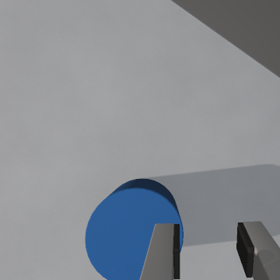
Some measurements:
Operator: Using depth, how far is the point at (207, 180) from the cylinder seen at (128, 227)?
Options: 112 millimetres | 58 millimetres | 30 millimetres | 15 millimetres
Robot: 58 millimetres
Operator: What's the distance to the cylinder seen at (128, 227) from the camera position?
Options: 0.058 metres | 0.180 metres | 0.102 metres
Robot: 0.102 metres
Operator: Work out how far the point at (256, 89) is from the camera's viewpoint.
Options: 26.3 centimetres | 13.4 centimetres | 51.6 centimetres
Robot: 13.4 centimetres
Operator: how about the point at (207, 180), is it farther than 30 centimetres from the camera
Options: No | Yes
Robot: No
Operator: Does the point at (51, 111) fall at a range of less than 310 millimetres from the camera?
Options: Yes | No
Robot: Yes
